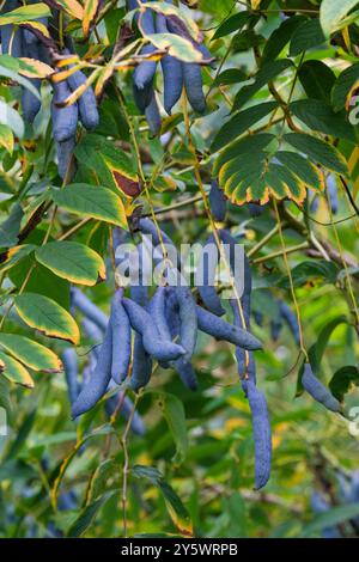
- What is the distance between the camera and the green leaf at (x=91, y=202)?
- approximately 1.40 m
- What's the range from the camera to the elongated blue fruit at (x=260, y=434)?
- approximately 1.36 m
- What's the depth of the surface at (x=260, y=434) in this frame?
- approximately 1.36 m
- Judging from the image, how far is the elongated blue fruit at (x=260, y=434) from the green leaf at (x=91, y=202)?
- approximately 0.25 m
